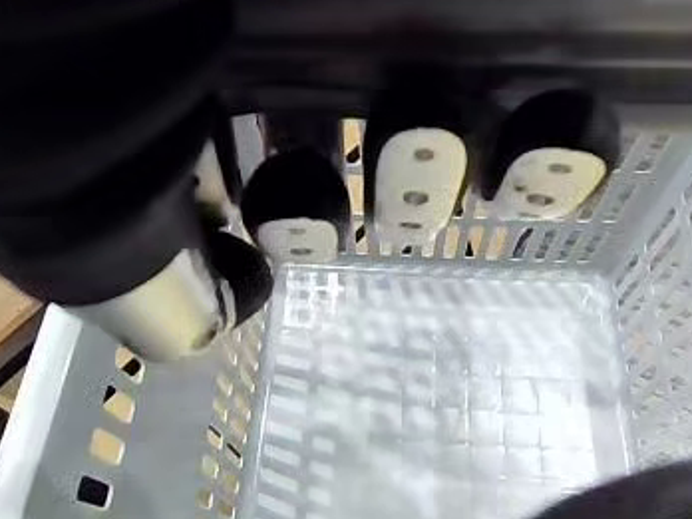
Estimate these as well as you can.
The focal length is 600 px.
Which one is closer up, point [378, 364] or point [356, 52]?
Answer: Point [356, 52].
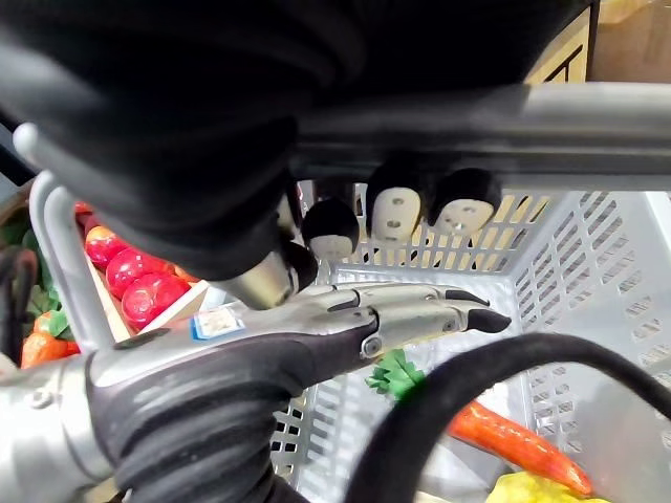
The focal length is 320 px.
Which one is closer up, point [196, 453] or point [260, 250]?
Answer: Point [260, 250].
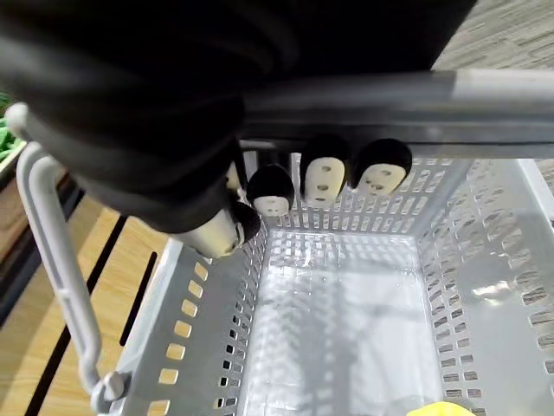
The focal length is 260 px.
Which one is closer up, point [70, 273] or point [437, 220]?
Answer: Point [70, 273].
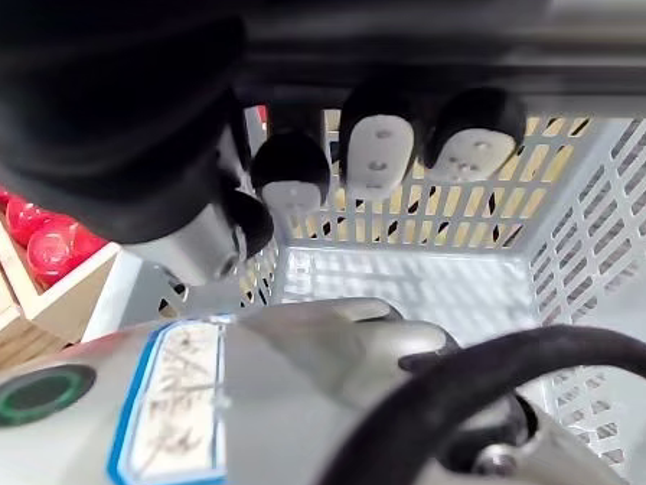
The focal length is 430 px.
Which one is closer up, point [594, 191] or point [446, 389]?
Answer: Point [446, 389].
